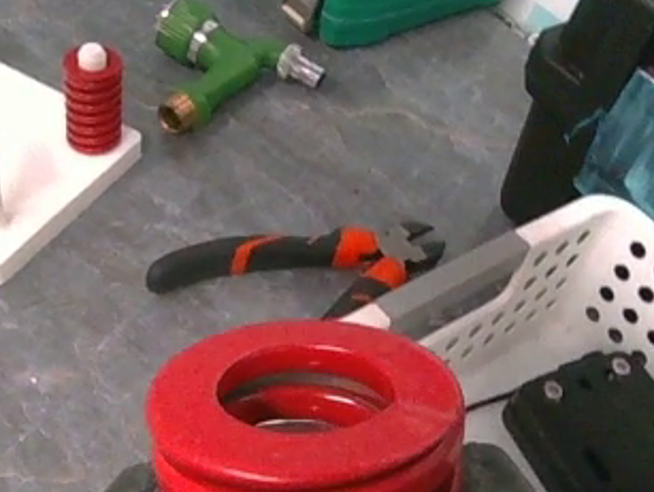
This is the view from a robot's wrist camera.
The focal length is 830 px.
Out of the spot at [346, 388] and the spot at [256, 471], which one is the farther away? The spot at [346, 388]
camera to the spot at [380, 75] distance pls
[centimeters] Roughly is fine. Around 55 cm
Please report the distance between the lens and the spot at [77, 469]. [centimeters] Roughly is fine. Around 34 cm
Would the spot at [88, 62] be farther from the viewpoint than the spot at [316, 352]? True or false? True
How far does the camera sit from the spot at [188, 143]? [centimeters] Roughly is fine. Around 48 cm
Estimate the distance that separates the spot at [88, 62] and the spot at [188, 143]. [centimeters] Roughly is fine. Around 9 cm
